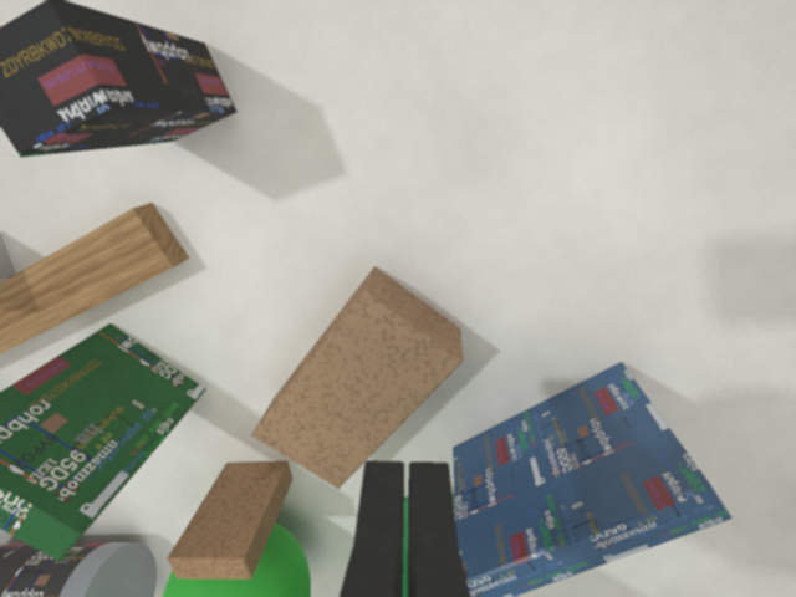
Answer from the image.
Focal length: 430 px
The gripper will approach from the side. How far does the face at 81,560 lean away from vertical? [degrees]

around 8 deg

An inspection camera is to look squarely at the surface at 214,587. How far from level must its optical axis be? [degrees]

around 27 deg

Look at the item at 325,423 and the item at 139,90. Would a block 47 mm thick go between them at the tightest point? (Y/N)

Y

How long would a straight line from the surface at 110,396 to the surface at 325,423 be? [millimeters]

around 93 mm

